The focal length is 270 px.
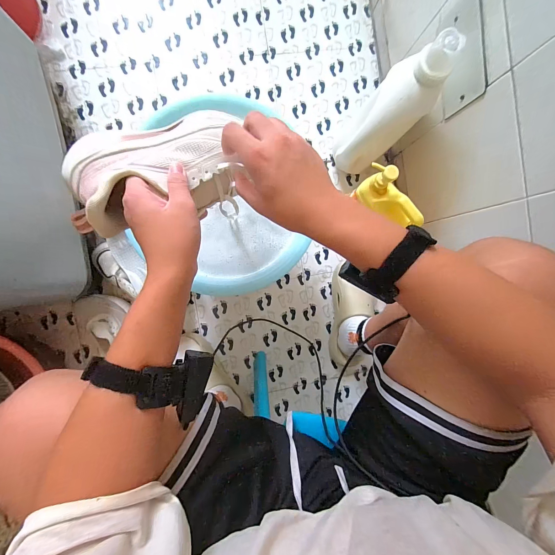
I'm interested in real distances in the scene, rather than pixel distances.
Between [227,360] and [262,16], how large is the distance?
0.904 meters

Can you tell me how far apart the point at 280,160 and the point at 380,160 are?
2.036 feet

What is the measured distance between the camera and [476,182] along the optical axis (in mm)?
524

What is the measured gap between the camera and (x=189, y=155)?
0.308 metres

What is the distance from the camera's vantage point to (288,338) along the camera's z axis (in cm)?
75.4

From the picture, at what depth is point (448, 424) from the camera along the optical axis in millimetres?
313

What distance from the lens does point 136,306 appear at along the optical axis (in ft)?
0.805

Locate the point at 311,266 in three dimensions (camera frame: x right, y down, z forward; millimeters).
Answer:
(93, -30, 751)

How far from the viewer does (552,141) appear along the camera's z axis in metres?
0.374

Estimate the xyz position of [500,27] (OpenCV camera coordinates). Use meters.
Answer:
(0.341, -0.382, 0.412)

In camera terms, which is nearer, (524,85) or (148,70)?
(524,85)

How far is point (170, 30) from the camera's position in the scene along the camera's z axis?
0.675m

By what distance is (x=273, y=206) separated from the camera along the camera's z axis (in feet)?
0.892

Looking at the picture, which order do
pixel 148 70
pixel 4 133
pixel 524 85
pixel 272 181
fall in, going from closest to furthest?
pixel 272 181
pixel 524 85
pixel 4 133
pixel 148 70

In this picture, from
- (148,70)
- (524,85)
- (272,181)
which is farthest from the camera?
(148,70)

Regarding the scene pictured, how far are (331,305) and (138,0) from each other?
0.909 m

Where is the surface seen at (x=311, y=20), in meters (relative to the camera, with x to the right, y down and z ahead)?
(0.088, -0.674, 0.708)

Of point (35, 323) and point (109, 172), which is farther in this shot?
point (35, 323)

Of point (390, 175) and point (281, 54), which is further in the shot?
point (281, 54)

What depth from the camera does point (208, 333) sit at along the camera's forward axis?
0.729m

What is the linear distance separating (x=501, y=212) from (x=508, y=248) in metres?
0.259

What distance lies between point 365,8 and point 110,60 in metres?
0.672

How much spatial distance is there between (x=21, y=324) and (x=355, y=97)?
1.052 metres
